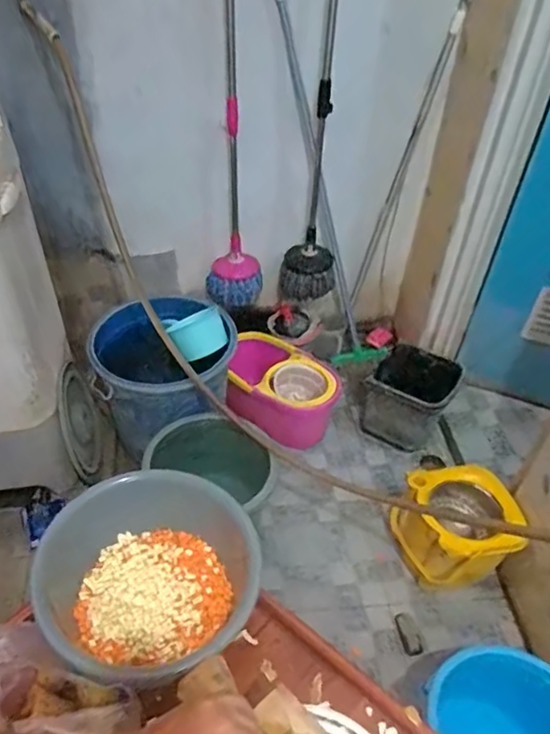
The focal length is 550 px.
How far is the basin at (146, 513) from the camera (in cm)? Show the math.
Edge pixels: (28, 579), (260, 579)
True size ~ 34.4 cm
Apparent size = 260 - 28 = 232 px
Distance = focal length * true size / apparent size = 550 * 34.4 / 232 = 81.6 cm
